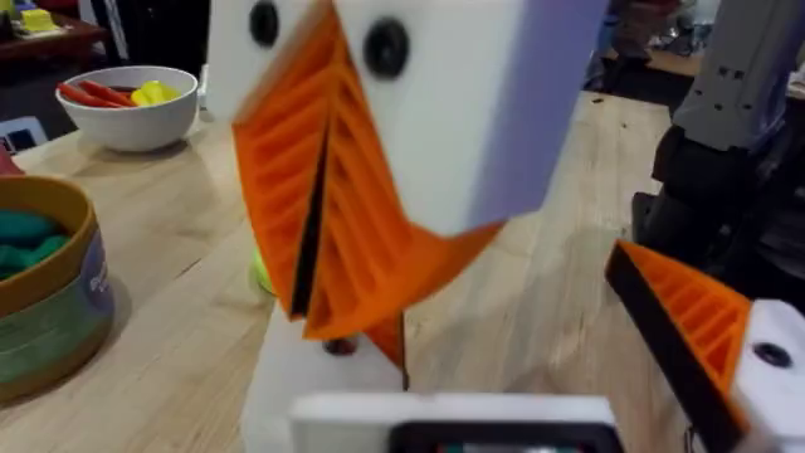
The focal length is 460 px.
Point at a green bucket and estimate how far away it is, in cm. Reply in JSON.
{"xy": [45, 302], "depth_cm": 27.0}
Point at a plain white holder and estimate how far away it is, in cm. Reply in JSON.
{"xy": [296, 365], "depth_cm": 12.2}
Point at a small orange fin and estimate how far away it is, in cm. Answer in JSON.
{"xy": [433, 257], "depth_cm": 10.1}
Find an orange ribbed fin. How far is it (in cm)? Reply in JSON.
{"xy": [681, 329], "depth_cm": 16.1}
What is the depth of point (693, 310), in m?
0.16
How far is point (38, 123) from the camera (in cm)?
126.0
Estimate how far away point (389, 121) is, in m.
0.09
